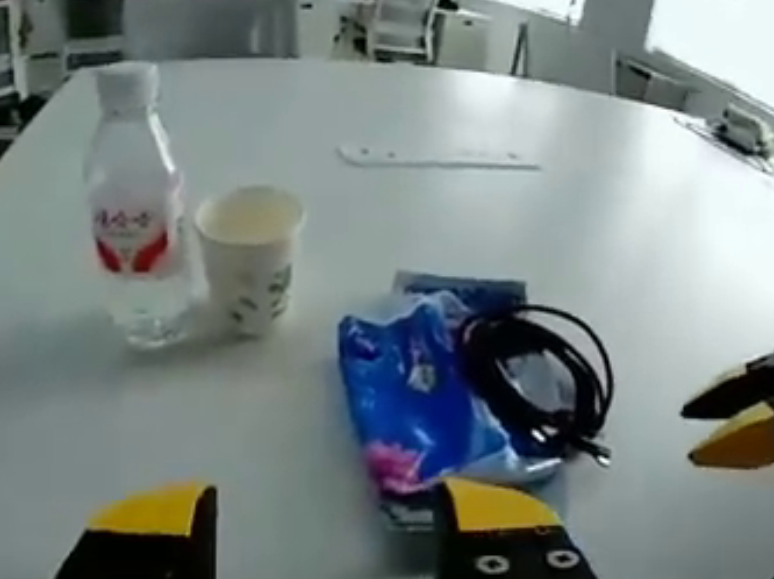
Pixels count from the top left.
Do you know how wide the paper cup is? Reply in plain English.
The estimated width of the paper cup is 2.0 inches.

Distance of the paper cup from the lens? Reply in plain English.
As far as I can tell, the paper cup is 12.2 inches from the camera.

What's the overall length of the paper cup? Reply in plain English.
The estimated length of the paper cup is 3.5 inches.

